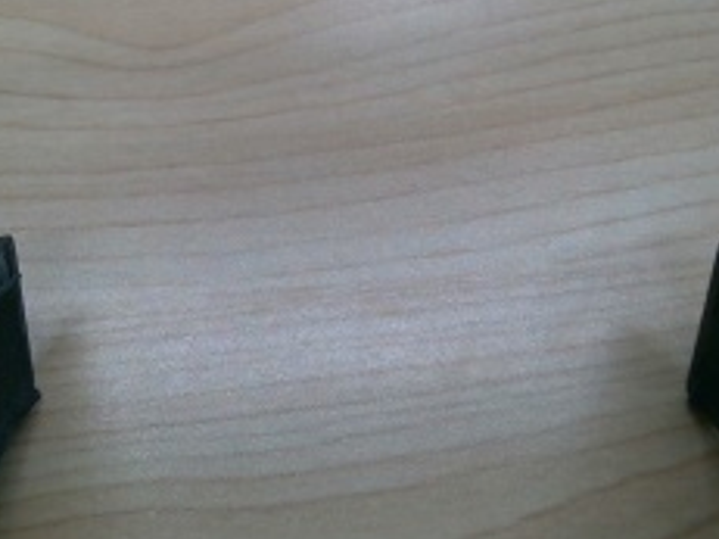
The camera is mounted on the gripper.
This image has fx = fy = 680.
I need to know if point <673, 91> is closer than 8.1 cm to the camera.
Nope.

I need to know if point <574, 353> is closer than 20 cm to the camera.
Yep.

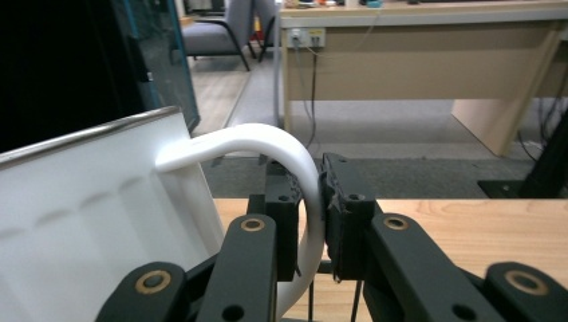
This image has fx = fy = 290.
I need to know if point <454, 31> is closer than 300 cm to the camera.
Yep.

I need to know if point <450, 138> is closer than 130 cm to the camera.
Nope.

